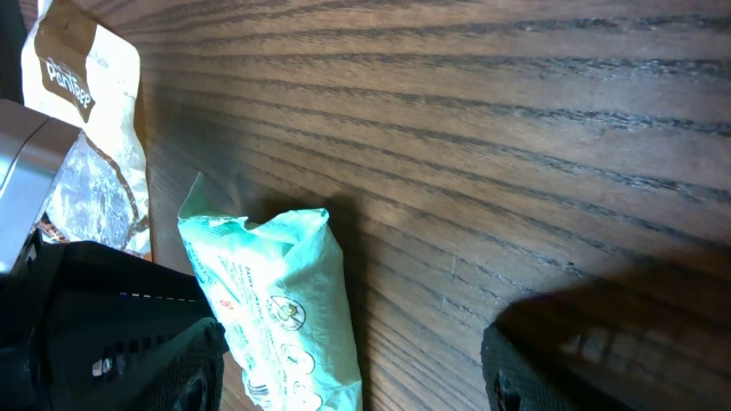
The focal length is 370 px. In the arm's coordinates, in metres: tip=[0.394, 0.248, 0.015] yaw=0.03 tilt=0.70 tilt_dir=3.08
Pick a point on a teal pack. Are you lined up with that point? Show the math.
Teal pack: pixel (267, 266)
Spot straight below the gripper: (413, 297)
Gap right in the picture ≈ -0.042 m
Gap up in the picture ≈ 0.004 m
Picture right, in the arm's axes = (cos(yaw), sin(yaw)) = (cos(0.03), sin(0.03)) = (1.000, 0.030)
Picture up, in the arm's axes = (-sin(yaw), cos(yaw)) = (-0.030, 1.000)
Move = gap right · picture right + gap up · picture up = -0.042 · (1.000, 0.030) + 0.004 · (-0.030, 1.000) = (-0.042, 0.003) m
Target = tip + move = (0.394, 0.248) + (-0.042, 0.003) = (0.352, 0.251) m
Length of the move = √((-0.042)² + 0.003²) = 0.042 m
Lined up (within 0.02 m)? 0.042 ≥ 0.02, so no
